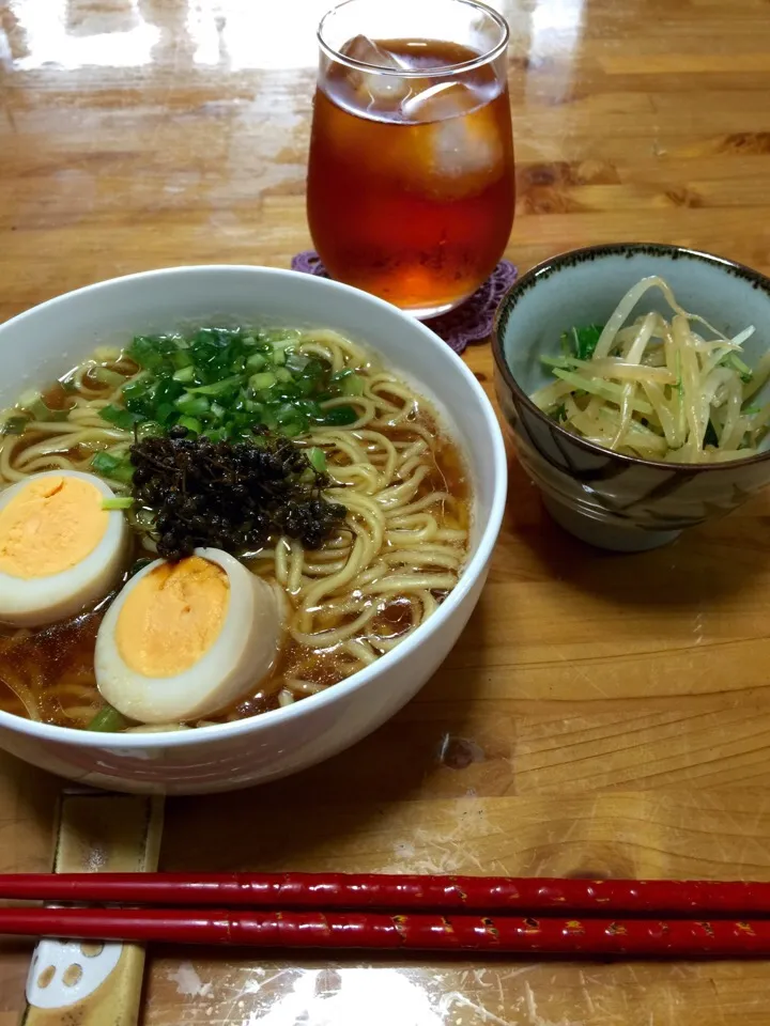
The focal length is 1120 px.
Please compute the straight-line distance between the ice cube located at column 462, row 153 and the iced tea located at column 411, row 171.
0.8 inches.
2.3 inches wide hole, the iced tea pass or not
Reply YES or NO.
NO.
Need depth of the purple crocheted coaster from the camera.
18.0 inches.
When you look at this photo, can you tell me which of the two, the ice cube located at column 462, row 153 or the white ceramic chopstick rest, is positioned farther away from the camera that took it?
The ice cube.
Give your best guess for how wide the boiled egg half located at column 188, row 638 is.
1.8 inches.
